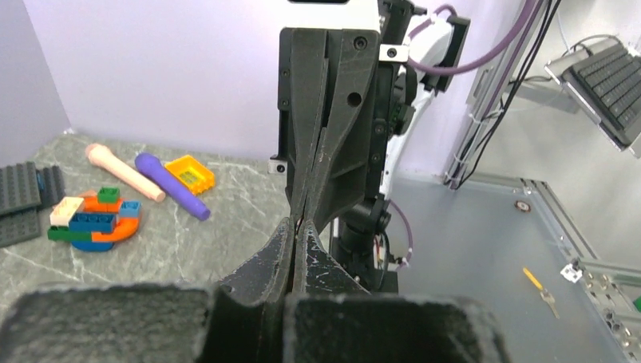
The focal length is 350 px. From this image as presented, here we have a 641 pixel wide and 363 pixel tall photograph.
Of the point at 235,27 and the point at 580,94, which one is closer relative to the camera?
the point at 580,94

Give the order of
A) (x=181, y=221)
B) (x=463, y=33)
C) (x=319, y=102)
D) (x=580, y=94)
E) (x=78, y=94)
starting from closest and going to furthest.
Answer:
(x=319, y=102), (x=463, y=33), (x=580, y=94), (x=181, y=221), (x=78, y=94)

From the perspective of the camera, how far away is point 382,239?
0.683 metres

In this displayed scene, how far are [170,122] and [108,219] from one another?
357 millimetres

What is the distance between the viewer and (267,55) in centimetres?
74.8

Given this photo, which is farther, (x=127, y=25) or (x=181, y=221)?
(x=127, y=25)

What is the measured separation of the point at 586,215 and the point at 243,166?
108.8 cm

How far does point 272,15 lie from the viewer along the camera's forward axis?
0.698 m

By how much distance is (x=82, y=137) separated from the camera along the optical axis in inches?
33.55

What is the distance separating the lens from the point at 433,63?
18.58 inches

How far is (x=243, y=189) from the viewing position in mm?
775

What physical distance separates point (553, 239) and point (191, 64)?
90.6 centimetres

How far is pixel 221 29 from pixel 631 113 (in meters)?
0.760

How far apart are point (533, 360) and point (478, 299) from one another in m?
0.117

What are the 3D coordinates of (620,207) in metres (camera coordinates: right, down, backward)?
(0.942, 0.081, -1.088)

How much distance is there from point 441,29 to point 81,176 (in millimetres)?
764

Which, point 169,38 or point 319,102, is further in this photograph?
point 169,38

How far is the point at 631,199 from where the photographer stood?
107.0 centimetres

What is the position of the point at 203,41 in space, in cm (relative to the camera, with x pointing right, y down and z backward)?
(-25.3, -30.1, -73.7)

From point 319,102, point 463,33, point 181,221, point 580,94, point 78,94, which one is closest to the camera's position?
point 319,102

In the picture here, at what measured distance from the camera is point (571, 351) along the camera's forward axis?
22.20 inches

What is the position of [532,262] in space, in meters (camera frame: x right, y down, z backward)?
(0.438, 0.167, -0.714)

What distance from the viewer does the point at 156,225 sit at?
66.0 cm
